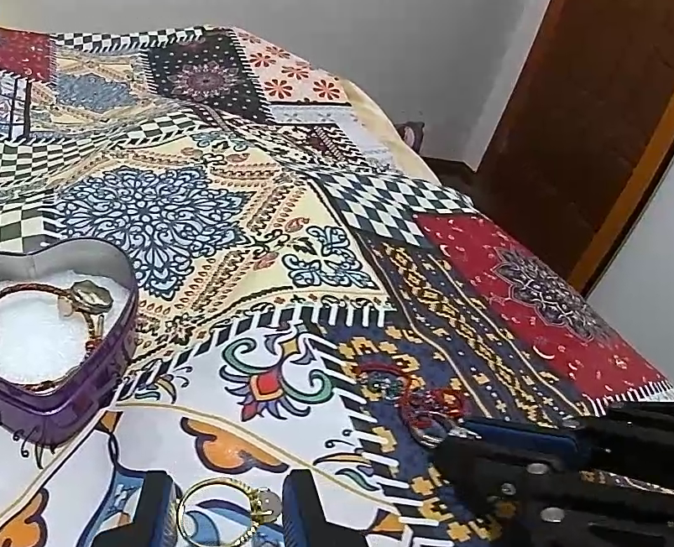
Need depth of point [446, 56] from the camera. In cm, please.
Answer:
194.1 centimeters.
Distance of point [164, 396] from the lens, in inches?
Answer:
7.7 inches.
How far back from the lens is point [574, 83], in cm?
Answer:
184.4 centimeters.
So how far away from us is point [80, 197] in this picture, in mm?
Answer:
301 millimeters.
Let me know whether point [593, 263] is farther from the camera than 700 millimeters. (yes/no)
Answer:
Yes.
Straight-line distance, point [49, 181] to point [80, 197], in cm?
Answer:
7.8 centimeters.
